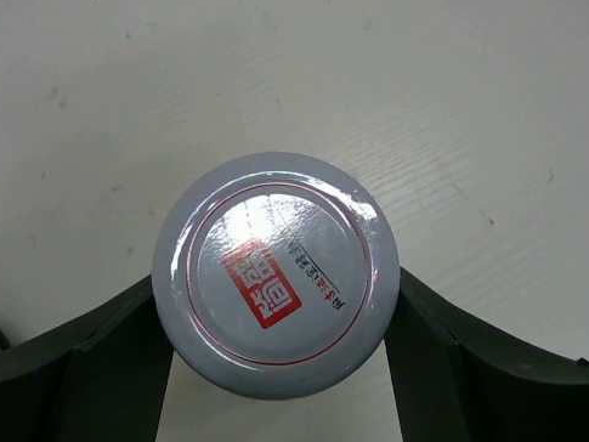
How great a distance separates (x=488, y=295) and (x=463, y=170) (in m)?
0.058

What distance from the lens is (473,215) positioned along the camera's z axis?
0.718ft

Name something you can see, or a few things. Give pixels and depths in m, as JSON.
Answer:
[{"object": "silvery-lidded jar", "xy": [276, 275], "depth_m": 0.113}]

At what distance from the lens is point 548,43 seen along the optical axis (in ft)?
0.780

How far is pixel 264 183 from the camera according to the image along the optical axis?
0.389 ft

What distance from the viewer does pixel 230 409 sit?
20.1 cm

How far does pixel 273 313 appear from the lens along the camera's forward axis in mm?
110

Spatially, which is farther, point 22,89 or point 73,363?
point 22,89

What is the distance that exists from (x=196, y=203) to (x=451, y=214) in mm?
140

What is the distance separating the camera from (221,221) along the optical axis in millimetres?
116

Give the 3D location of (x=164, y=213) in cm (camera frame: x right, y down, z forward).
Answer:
(-5.9, -0.4, 21.7)

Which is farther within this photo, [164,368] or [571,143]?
[571,143]

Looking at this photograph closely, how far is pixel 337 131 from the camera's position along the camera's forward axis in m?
0.226

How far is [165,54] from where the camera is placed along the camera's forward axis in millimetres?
232

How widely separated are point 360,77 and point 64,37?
5.79 inches

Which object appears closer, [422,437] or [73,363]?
[73,363]

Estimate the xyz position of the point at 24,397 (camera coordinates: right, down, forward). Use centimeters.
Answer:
(-3.6, 2.3, 6.3)

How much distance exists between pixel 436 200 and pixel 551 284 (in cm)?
6.3
